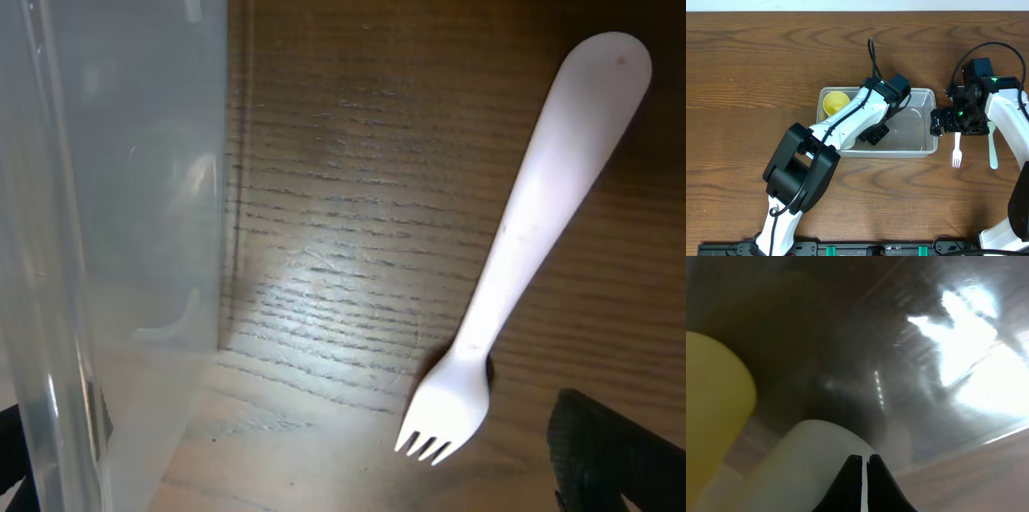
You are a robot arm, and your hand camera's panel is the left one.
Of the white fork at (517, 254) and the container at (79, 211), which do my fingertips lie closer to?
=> It's the white fork.
